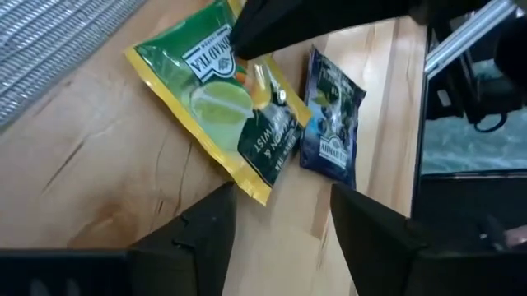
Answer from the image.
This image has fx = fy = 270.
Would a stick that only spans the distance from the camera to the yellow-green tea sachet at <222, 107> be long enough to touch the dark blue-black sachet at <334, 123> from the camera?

No

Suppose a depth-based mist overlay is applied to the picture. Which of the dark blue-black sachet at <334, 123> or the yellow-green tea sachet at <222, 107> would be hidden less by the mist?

The yellow-green tea sachet

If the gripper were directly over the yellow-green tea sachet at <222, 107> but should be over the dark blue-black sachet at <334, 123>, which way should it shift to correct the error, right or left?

Right

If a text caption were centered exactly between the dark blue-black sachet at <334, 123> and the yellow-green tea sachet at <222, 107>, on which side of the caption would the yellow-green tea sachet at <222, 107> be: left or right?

Left

